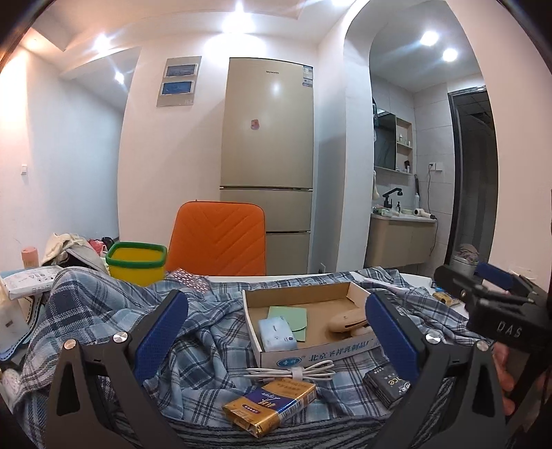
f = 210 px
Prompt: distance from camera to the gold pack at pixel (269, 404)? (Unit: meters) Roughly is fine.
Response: 0.15 m.

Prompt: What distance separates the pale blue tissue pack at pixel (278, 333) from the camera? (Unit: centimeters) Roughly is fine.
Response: 27 cm.

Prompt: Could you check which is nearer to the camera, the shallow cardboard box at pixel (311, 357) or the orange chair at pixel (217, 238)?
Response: The shallow cardboard box.

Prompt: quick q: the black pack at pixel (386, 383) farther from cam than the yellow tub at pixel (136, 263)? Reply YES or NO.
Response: NO.

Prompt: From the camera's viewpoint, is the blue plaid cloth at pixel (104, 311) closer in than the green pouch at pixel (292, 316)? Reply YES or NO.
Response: YES.

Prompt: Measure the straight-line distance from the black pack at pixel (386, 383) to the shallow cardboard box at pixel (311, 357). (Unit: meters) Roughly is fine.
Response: 0.11 m.

